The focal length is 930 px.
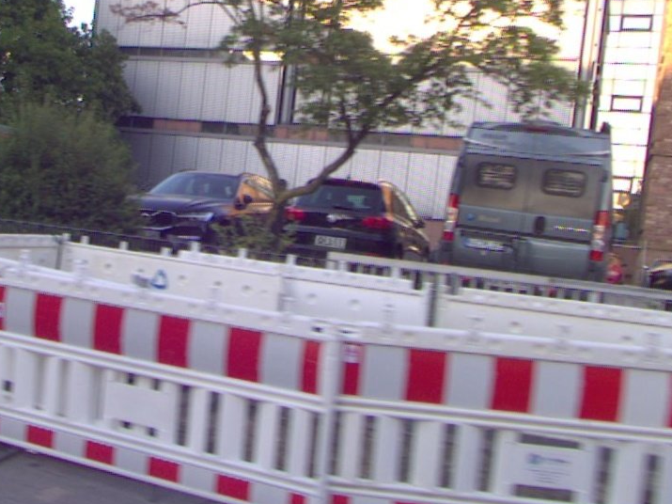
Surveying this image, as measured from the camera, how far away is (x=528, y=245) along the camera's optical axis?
41.5 ft

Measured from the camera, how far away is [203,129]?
49.1 m

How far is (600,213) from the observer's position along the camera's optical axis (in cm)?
1245

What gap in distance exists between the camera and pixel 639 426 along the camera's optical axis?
4.59 m

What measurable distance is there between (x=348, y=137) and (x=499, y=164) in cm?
329

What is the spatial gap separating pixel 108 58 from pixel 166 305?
4076 centimetres

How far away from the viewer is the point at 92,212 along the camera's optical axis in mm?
11153

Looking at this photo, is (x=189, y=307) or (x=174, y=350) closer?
(x=174, y=350)

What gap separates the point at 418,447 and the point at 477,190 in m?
6.32

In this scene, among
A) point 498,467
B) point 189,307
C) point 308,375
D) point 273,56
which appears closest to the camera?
point 308,375

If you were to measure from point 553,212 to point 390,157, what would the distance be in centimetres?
3405

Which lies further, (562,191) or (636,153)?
(636,153)

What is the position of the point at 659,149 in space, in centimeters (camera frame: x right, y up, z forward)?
(1380, 432, 4379)

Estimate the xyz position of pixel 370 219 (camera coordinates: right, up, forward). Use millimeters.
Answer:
(463, 458, 13835)

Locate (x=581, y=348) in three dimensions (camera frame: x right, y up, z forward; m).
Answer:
(1.69, -0.66, 6.96)

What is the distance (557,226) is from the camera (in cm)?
1257

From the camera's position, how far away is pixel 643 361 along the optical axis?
691cm

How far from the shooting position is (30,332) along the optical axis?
4952 mm

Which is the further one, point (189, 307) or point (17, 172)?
point (17, 172)

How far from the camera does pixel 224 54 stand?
29.4 ft

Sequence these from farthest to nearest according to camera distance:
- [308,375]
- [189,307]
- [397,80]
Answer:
[397,80] > [189,307] > [308,375]

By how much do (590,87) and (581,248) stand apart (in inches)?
157

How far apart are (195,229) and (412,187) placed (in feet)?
109
